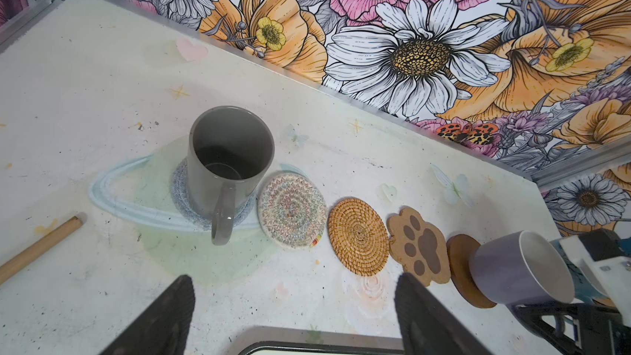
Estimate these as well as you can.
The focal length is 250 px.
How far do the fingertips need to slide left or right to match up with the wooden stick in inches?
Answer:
My estimate is 9.5 in to the left.
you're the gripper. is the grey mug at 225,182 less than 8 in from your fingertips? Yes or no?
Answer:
yes
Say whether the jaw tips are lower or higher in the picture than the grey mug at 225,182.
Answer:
The jaw tips are lower in the picture.
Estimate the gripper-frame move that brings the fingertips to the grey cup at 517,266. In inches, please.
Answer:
Shift 12.1 in to the right, 8.0 in down and 6.8 in forward.
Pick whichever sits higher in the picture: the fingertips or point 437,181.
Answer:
Point 437,181 is higher in the picture.
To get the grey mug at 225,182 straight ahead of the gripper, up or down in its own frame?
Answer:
Go down.
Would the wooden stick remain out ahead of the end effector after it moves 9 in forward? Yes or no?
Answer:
no
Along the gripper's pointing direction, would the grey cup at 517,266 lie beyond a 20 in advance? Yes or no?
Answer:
no
